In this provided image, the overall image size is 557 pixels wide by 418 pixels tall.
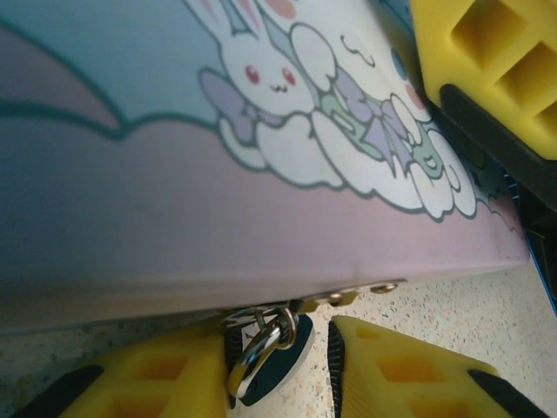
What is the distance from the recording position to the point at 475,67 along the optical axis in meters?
0.063

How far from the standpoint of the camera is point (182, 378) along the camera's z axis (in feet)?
0.201

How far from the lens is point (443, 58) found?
66 mm

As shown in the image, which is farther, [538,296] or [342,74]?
[538,296]

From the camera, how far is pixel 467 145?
83mm

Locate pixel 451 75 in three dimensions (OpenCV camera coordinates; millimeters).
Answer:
(34, -26, 67)

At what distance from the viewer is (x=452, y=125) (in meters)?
0.080

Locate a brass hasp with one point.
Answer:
[348,296]

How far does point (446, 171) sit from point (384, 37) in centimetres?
3.1

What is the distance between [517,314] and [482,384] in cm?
33.0

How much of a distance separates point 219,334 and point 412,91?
0.069m

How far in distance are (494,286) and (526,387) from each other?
0.079m

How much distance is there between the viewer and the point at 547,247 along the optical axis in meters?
0.100

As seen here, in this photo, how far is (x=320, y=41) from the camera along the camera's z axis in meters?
0.054

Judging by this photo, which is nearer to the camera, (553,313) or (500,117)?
(500,117)

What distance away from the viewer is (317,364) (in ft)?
0.422

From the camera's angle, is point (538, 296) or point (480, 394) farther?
point (538, 296)

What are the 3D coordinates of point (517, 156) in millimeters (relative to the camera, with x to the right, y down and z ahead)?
(50, -11, 70)
